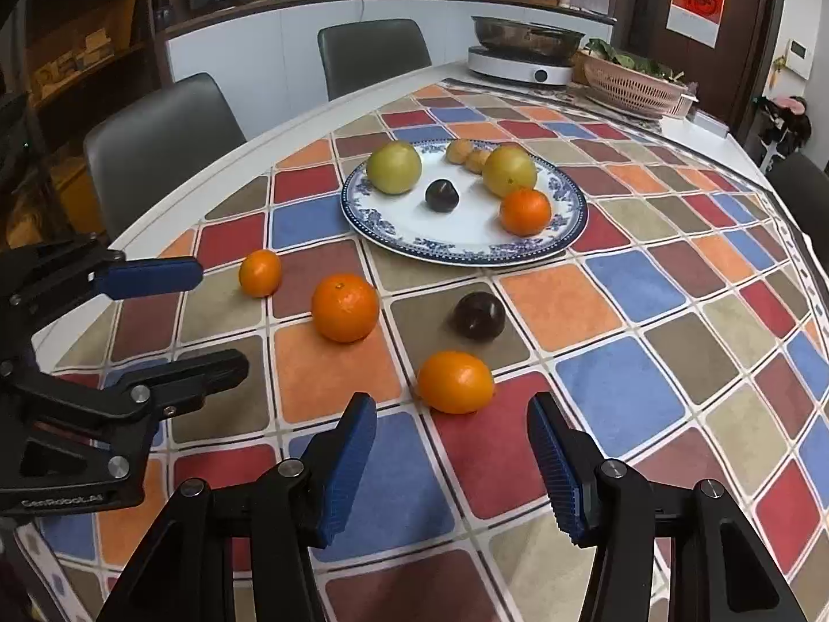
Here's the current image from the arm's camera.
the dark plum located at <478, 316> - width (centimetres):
3.1
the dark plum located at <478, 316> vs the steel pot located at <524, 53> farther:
steel pot
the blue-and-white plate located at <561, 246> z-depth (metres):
0.249
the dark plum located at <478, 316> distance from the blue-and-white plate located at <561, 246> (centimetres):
9.8
